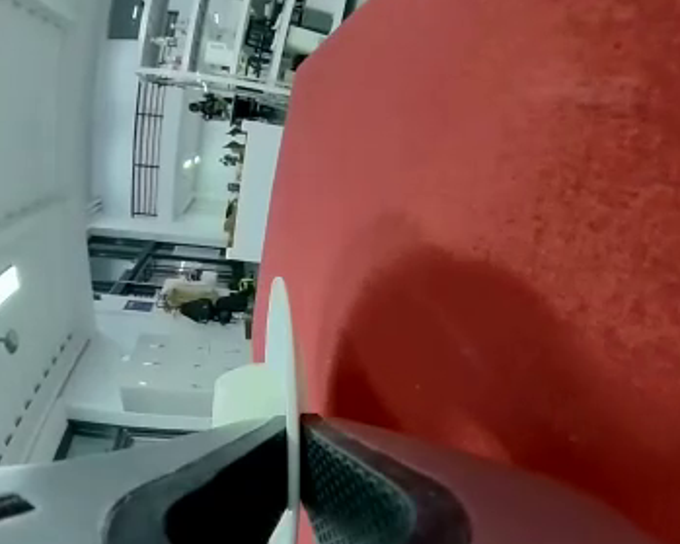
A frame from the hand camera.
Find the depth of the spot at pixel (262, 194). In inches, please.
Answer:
roughly 27.8 in
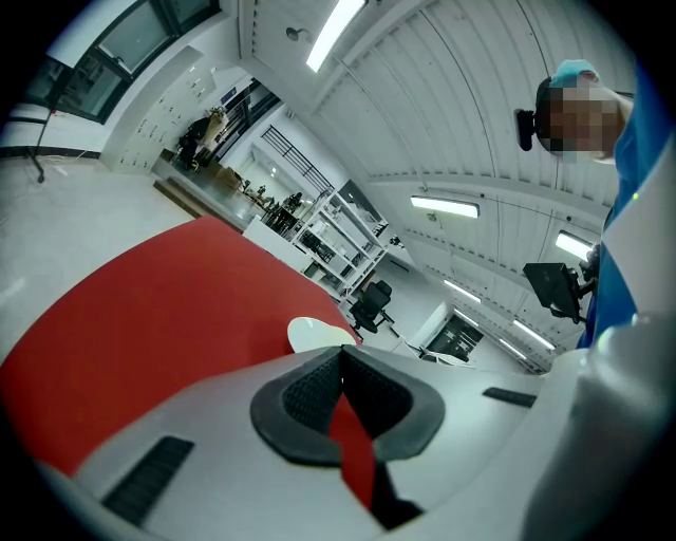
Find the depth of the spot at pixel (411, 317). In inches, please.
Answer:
roughly 187.7 in
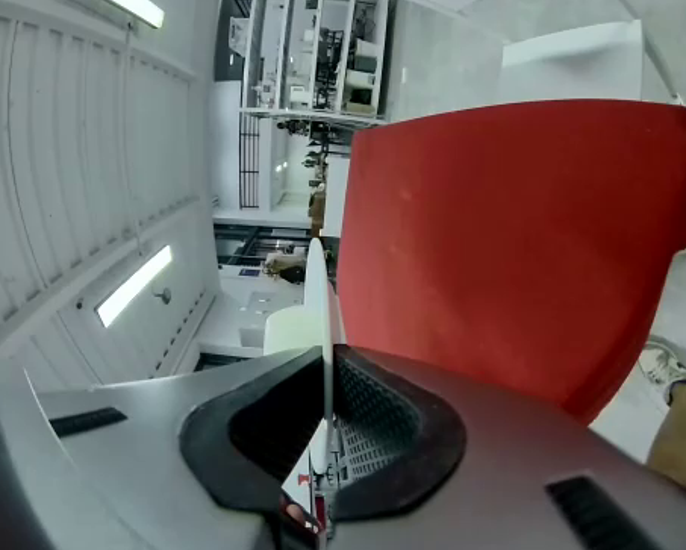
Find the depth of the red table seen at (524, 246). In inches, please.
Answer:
roughly 4.8 in
